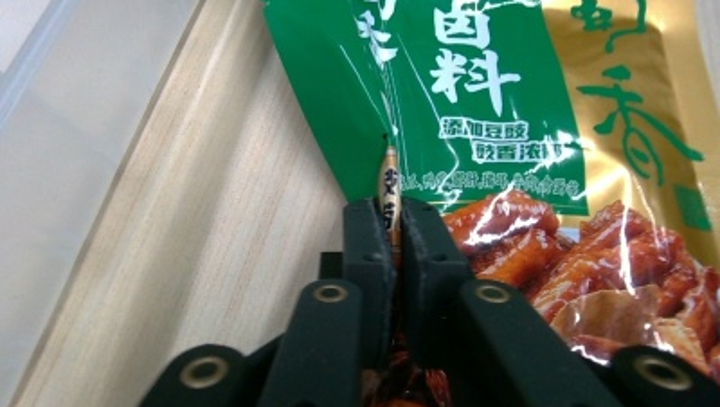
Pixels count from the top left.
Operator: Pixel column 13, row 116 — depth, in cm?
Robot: Looks like 11.9 centimeters.
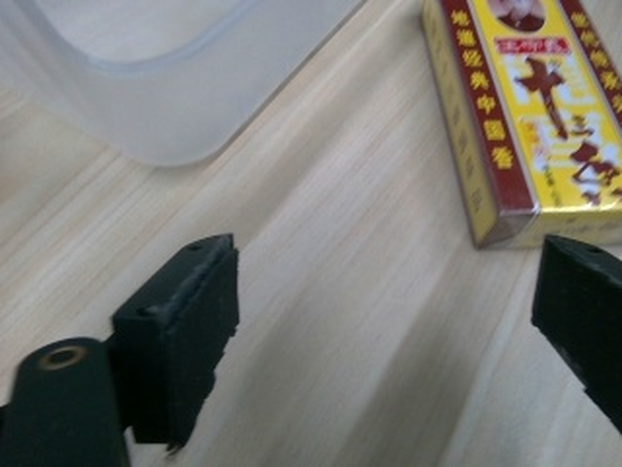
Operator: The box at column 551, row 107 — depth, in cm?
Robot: Looks like 13.2 centimeters.
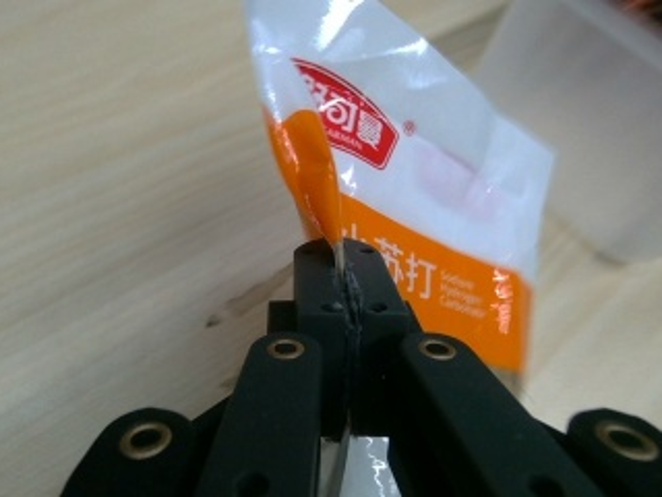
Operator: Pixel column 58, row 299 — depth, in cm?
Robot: Looks like 16.6 centimeters.
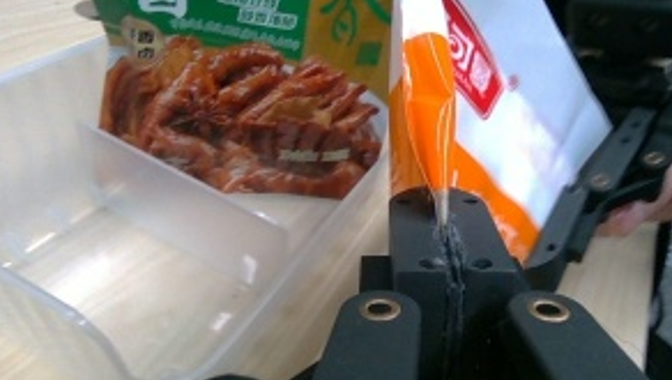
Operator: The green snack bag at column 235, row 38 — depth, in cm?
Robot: Looks like 25.4 centimeters.
